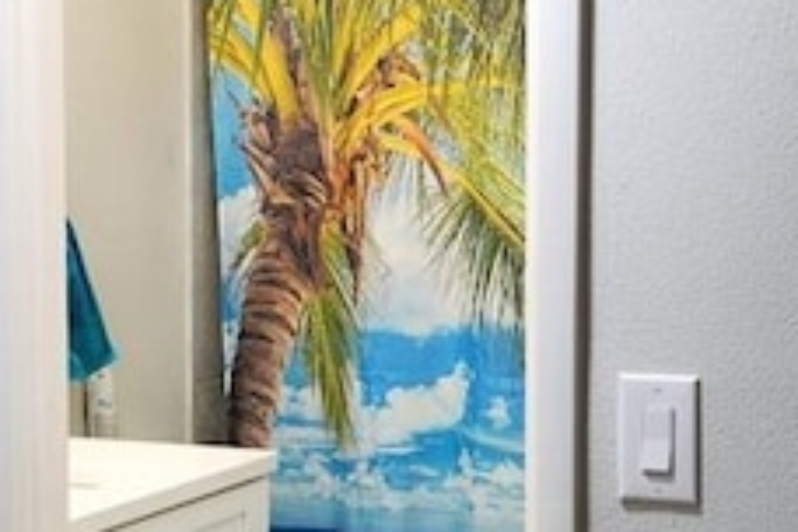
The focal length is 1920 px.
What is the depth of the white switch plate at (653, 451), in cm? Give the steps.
Edges: (658, 375), (658, 509)
Actual size: about 13.2 cm
Size in the image = 509 - 375 = 134 px
Distance = focal length * actual size / size in the image = 1920 * 13.2 / 134 = 189.1 cm
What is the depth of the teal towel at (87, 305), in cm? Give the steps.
Edges: (72, 222), (79, 385)
Actual size: about 28.2 cm
Size in the image = sqrt((79 - 72)^2 + (385 - 222)^2) = 163 px
Distance = focal length * actual size / size in the image = 1920 * 28.2 / 163 = 332.2 cm
